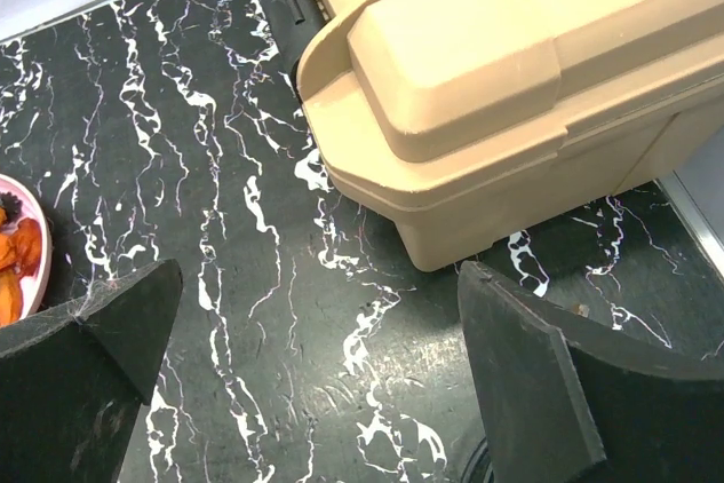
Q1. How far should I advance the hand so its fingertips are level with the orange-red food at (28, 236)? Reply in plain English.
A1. 6.7 in from the fingertips.

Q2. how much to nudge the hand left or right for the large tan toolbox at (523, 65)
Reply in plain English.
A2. Looks like 2.7 in to the right.

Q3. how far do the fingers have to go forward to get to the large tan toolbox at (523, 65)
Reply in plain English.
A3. Still 2.4 in.

